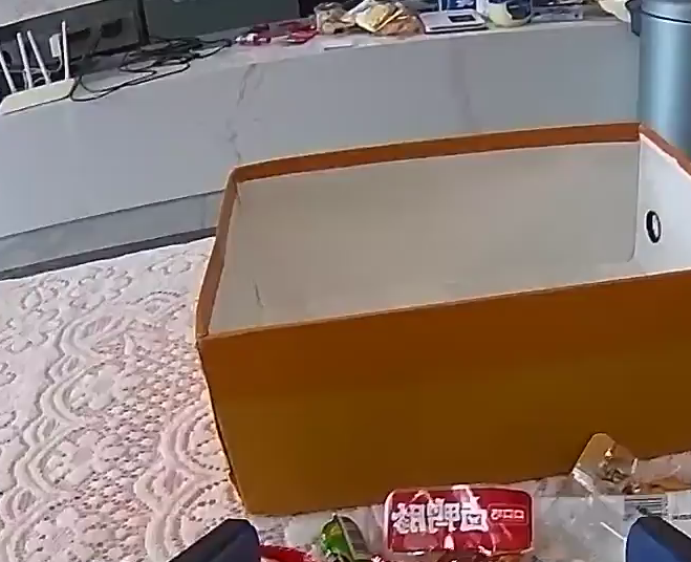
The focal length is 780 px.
1. Can you tell how far the surface at (614, 504) is from the camera? In cm, please. Round it. Write numbers in words.
thirty-three centimetres
2. Looking at this photo, would you say the surface at (411, 161) is nearer to the camera than the surface at (86, 300)? True or false?
true
3. Now find how far the surface at (685, 522) is from the surface at (614, 504). In cm, please. Round it. Write numbers in words.
three centimetres
4. Estimate the depth separation of the surface at (322, 218) relative to the surface at (456, 428). In cm, please. Round it. Write numbers in words.
seventeen centimetres
